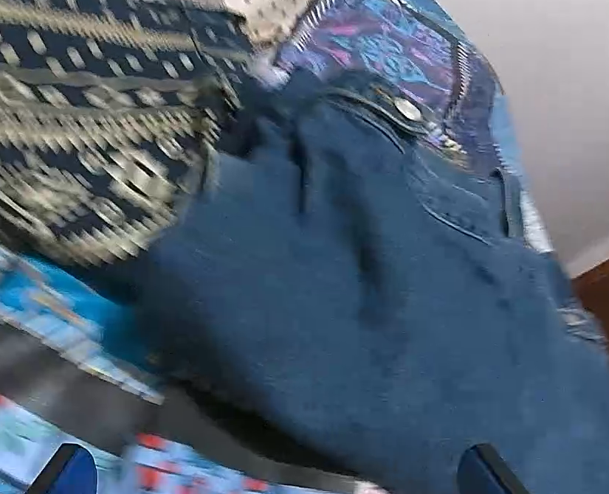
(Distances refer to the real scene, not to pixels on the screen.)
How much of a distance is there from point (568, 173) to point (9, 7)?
2.034 metres

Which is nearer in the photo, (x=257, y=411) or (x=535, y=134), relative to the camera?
(x=257, y=411)

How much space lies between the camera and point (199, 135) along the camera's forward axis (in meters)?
0.246

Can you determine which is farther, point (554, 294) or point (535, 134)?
point (535, 134)

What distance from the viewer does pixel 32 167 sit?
0.174 metres

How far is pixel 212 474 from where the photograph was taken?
147 mm

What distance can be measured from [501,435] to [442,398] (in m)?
0.055

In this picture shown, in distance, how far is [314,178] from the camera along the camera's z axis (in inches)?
9.19

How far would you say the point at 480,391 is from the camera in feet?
0.748

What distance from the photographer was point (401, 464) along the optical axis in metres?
0.176

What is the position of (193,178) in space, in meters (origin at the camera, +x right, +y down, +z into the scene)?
(-0.056, -0.036, 0.227)

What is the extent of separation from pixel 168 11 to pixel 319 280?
0.859 ft

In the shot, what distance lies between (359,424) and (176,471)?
0.076 metres

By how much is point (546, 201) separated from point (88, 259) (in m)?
2.089

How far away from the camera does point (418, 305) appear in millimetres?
232

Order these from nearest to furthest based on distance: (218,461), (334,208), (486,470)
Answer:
1. (486,470)
2. (218,461)
3. (334,208)

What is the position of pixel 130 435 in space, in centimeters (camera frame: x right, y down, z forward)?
(-6.9, 7.3, 15.9)

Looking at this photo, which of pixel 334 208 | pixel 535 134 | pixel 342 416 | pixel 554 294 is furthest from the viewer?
pixel 535 134

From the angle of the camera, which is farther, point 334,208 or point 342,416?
point 334,208

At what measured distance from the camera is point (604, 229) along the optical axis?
195.8cm

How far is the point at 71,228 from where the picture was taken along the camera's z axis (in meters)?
0.179

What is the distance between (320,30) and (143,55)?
0.274 meters

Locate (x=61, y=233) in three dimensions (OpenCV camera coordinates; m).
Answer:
(-0.104, -0.009, 0.176)
